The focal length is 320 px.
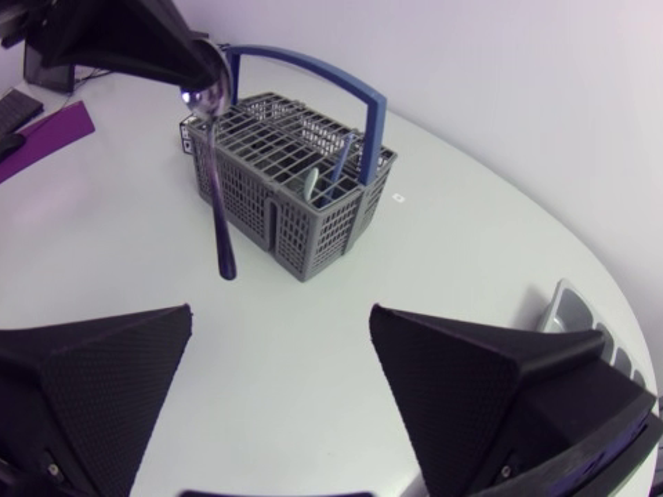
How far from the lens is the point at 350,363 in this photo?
0.311 meters

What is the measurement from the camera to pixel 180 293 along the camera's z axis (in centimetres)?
32.5

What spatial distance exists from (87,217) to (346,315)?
39.4cm

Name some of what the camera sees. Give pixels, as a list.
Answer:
- dark-handled spoon (214, 193)

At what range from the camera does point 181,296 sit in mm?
323

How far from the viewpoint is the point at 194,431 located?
0.238 meters

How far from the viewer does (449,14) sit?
46.4 centimetres

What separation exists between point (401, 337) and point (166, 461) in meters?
0.270

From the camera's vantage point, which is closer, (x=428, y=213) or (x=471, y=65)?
(x=428, y=213)

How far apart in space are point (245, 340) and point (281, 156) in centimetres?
19.7

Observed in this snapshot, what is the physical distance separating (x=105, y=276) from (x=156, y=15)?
0.344 m

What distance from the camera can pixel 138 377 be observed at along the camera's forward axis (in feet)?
0.199

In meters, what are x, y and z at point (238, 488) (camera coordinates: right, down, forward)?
(-0.073, 0.219, 0.214)

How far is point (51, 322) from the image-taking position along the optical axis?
0.257 meters

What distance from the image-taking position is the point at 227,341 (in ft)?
0.992

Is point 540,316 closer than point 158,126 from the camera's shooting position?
Yes

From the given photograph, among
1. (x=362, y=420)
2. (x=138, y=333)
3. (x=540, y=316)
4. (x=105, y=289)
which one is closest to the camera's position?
(x=138, y=333)

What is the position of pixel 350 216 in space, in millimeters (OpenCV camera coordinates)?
(19, -33, 321)
